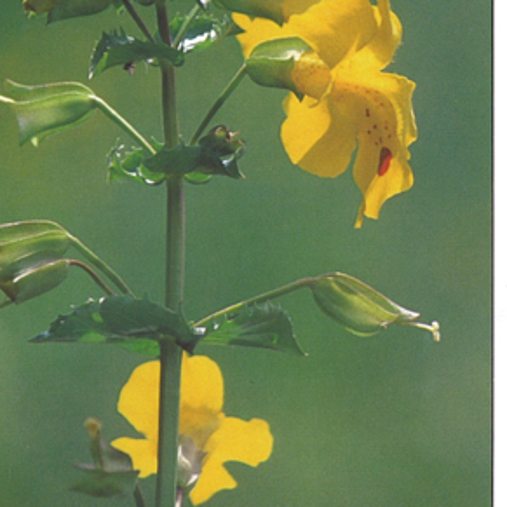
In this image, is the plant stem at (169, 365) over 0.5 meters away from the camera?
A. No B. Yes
A
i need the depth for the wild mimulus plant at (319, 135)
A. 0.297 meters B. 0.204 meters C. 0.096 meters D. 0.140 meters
A
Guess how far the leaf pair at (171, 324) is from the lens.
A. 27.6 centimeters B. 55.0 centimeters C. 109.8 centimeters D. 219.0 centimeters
A
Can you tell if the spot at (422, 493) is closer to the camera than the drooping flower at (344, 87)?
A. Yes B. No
B
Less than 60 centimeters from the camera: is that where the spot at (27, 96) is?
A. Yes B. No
A
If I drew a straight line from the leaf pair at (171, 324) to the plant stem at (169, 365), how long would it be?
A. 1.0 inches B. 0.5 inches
B
